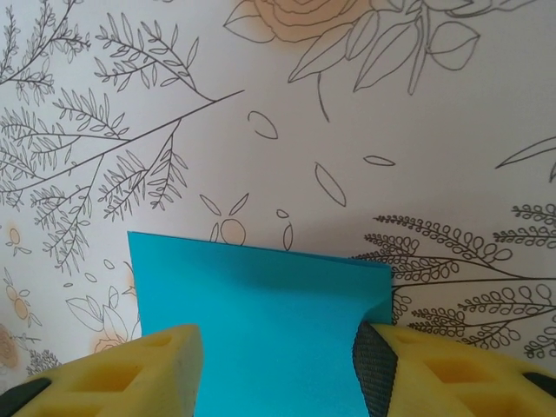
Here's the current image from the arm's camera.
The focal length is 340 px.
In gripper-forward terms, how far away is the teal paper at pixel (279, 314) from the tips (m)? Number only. 0.010
